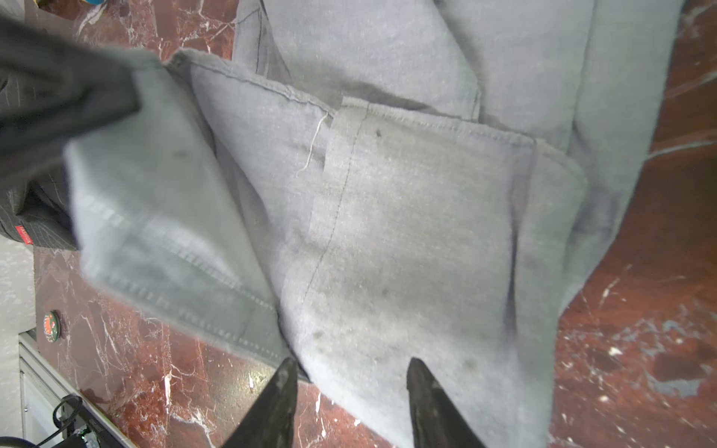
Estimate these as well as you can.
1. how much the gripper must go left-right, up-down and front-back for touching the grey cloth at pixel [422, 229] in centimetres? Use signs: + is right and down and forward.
3.7, -3.1, 4.7
